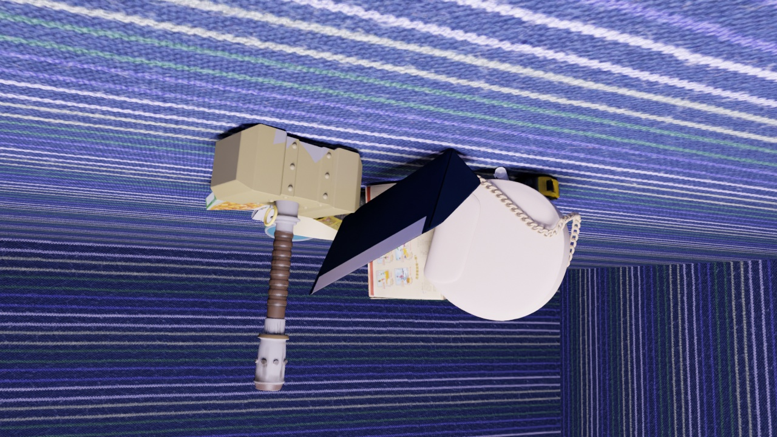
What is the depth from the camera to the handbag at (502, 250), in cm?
85.8
